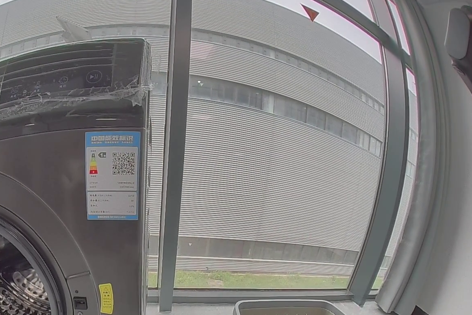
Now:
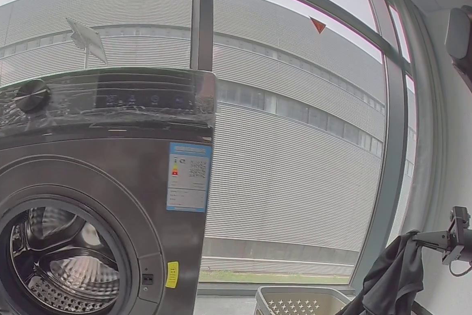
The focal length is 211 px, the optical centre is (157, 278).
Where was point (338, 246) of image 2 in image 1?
[338, 246]
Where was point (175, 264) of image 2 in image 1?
[108, 286]
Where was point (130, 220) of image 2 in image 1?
[49, 234]
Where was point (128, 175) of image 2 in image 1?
[39, 179]
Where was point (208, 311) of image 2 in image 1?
out of view
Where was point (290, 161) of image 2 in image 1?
[281, 157]
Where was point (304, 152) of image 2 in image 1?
[297, 147]
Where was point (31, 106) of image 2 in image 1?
out of view
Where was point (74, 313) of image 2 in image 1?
out of view
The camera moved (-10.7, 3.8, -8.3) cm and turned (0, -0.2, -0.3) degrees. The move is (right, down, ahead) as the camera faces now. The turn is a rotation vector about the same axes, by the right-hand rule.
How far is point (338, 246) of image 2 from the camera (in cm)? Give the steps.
In image 1: (338, 246)
Lens distortion: too large to triangulate
Depth by eye ≈ 127.5 cm
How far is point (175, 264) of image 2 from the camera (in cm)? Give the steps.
In image 1: (108, 286)
Lens distortion: small
With the camera's turn undone = (108, 286) rotated by (0, 0.2, 0.3) degrees = (109, 286)
Shift in x = 109 - 175 = -66 px
Pixels from centre = 109 - 157 = -48 px
Depth = (focal length * move right - pixels from centre * move ahead) / shift = (211 * (-10.7) - (-48) * (-8.3)) / (-66) = (-2257.7 - 398.4) / (-66) = -2656.1 / (-66) = 40.2 cm
